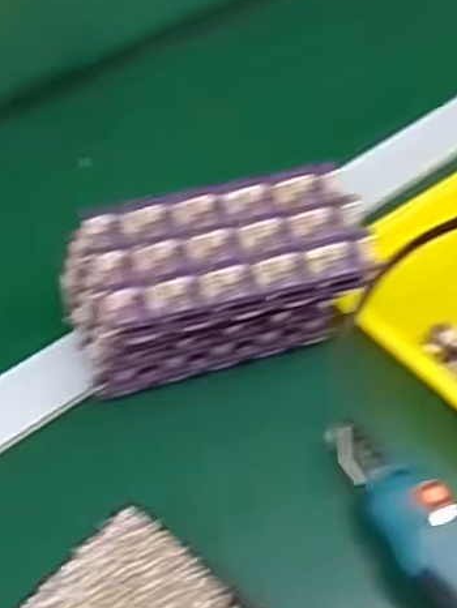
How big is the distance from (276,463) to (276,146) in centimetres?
66.9

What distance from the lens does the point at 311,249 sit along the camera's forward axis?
0.457 meters

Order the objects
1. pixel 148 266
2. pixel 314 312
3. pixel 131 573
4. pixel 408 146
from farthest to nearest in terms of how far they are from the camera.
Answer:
pixel 408 146 → pixel 314 312 → pixel 148 266 → pixel 131 573

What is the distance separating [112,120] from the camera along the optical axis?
44.01 inches

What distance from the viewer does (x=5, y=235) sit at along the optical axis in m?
1.077

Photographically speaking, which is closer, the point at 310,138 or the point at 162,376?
the point at 162,376

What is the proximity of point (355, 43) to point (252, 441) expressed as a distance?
67.9 cm

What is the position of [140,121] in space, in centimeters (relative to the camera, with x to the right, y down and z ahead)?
(-11.4, -23.2, 112.4)

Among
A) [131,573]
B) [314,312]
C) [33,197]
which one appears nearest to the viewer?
[131,573]

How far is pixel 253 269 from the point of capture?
1.462ft

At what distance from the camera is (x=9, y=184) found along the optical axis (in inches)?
42.16

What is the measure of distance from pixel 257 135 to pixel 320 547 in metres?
0.706

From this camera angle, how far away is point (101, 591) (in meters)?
0.378

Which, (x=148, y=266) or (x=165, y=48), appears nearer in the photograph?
(x=148, y=266)

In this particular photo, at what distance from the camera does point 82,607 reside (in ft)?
1.223

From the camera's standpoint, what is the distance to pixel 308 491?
1.746ft

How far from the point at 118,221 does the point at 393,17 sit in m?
0.694

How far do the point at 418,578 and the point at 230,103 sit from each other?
83.3 cm

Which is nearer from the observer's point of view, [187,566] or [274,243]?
[187,566]

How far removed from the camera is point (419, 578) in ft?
1.275

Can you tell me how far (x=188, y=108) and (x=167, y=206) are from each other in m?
0.687

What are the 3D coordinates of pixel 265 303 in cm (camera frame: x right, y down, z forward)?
(2.0, 0.0, 44.9)

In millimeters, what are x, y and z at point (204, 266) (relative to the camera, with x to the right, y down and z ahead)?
(-13, -19, 446)
